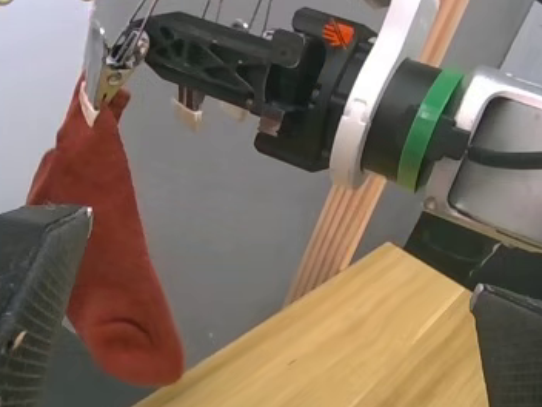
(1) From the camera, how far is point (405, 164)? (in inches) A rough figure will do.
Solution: 8 in
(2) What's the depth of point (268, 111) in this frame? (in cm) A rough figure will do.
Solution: 21 cm
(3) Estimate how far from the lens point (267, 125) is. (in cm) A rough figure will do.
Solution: 22 cm
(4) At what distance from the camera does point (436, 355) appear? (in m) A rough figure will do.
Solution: 0.47 m
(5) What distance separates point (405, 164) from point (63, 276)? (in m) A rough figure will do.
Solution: 0.15 m
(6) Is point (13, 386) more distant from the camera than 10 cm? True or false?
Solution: false
